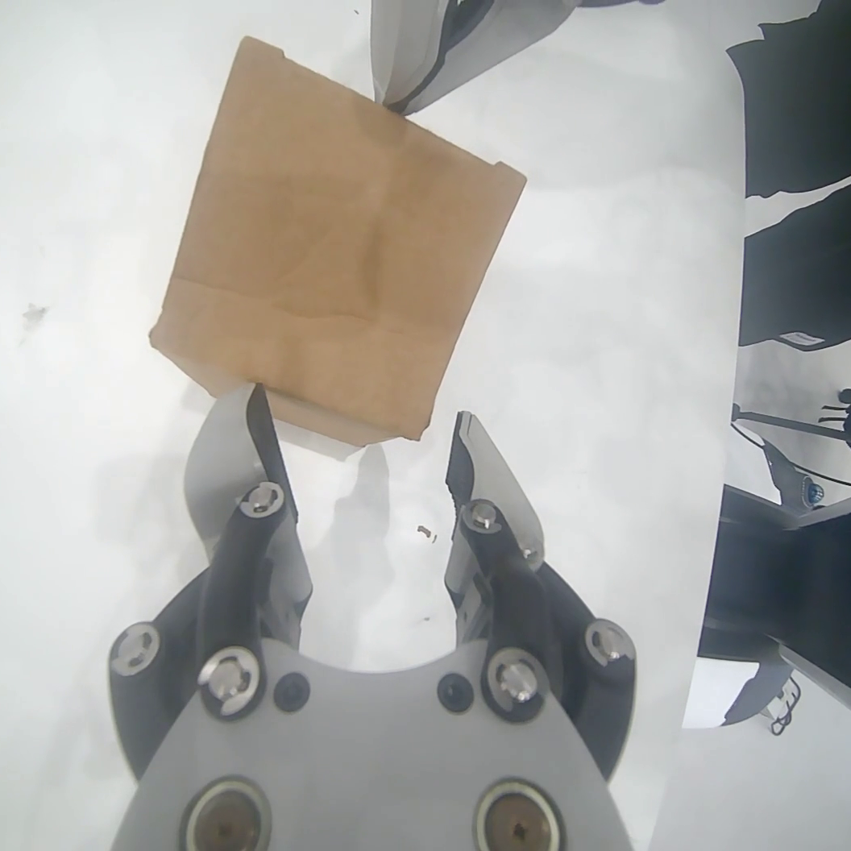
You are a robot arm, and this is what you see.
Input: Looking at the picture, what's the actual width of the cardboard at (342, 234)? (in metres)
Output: Close to 0.083 metres.
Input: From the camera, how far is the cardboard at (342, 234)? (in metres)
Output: 0.107 metres.
